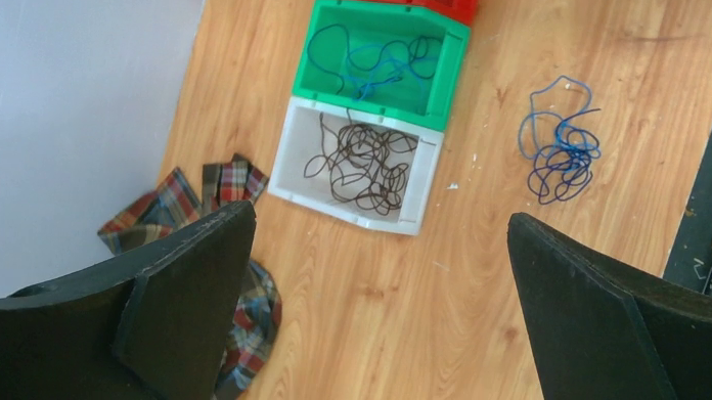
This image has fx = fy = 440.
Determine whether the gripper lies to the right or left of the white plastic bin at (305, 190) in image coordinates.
right
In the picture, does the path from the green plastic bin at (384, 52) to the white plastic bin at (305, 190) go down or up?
down
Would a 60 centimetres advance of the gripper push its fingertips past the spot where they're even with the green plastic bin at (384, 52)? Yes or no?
yes
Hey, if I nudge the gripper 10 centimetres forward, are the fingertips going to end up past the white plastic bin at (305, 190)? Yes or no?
no
